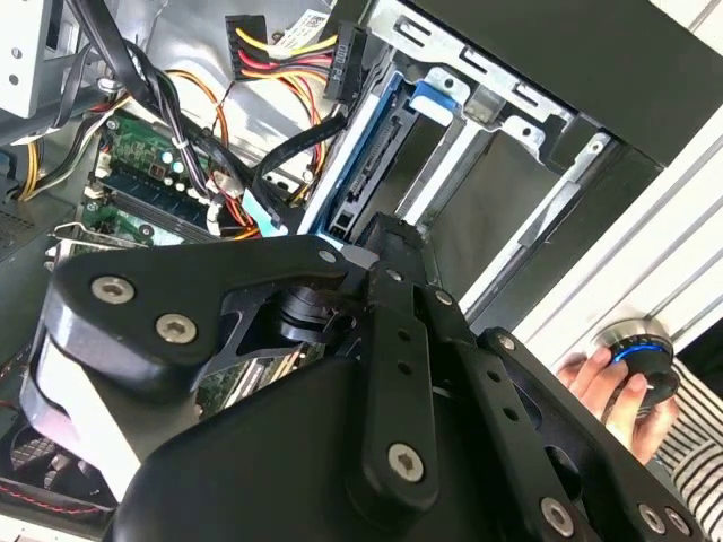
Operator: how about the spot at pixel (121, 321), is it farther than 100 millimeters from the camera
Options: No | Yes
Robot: No
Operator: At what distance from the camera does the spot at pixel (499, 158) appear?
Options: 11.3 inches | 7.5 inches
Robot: 11.3 inches
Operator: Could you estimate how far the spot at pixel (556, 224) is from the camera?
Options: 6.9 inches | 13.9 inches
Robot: 6.9 inches
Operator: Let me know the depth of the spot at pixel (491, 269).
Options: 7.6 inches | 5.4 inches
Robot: 7.6 inches
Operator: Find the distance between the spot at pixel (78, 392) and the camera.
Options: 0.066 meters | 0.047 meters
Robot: 0.066 meters
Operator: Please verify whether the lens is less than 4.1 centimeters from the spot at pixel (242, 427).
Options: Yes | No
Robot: No
